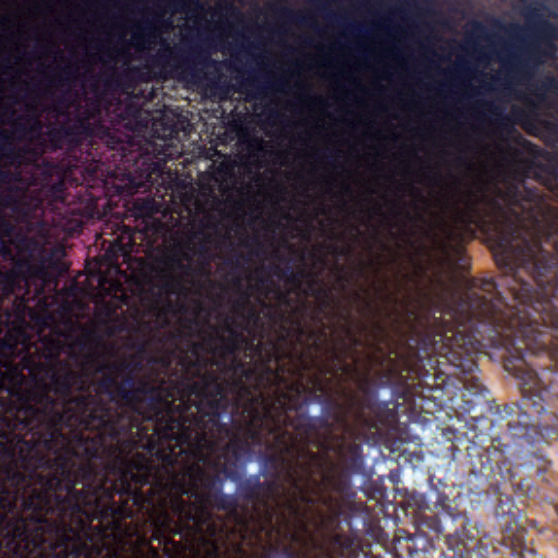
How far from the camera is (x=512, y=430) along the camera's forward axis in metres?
2.30

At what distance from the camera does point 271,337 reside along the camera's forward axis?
2.14 meters

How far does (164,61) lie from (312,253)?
120 cm

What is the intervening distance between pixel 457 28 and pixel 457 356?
276 centimetres

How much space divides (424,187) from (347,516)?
5.14 feet

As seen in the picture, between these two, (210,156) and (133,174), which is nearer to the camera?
(133,174)

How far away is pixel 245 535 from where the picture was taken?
1.78 metres

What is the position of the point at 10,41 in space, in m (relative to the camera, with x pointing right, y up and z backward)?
(-1.17, 1.03, -2.50)

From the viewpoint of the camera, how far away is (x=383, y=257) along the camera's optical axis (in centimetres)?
256

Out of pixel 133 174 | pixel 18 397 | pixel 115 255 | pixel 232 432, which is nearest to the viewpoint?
pixel 18 397

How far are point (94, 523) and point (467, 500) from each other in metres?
1.11

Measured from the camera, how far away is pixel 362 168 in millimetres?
2851

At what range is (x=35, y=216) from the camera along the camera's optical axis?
2.06m

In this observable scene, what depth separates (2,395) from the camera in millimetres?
1724

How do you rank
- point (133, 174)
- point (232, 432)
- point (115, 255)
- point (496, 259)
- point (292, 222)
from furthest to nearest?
point (496, 259)
point (292, 222)
point (133, 174)
point (115, 255)
point (232, 432)

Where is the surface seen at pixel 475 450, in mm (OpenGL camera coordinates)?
(626, -518, -2196)

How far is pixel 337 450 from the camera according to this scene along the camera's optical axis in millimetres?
2010

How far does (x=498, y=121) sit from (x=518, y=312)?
1.41 metres

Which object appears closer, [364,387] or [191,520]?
[191,520]

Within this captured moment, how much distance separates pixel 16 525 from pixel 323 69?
2.54 meters

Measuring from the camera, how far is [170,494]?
1756mm

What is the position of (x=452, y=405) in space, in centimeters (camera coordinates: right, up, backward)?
(58, -39, -226)

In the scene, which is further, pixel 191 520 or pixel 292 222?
pixel 292 222
